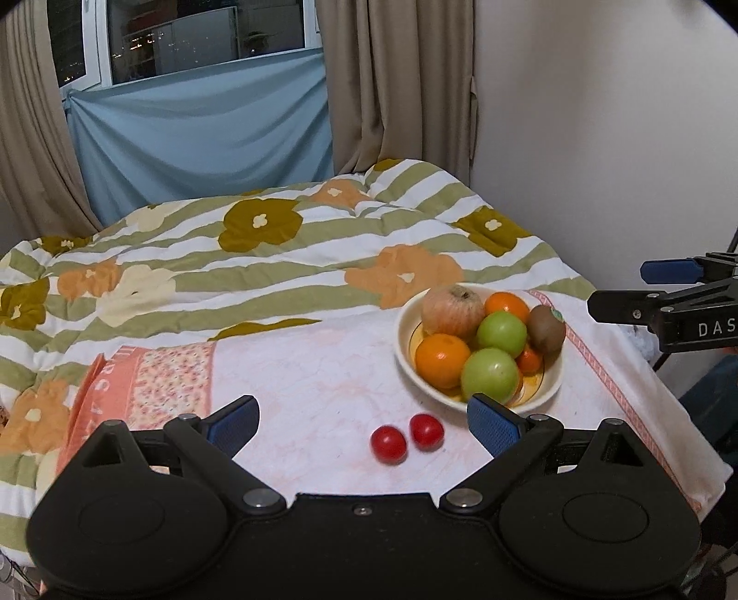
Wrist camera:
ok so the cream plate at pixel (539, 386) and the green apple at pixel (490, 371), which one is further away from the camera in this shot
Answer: The cream plate is further.
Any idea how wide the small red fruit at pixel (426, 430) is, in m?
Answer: Roughly 0.030 m.
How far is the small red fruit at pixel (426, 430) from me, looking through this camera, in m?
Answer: It's about 0.290 m away.
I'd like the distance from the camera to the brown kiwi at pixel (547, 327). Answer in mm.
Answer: It's roughly 321 mm from the lens.
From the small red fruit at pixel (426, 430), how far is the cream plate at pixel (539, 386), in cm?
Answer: Estimated: 14.4 cm.
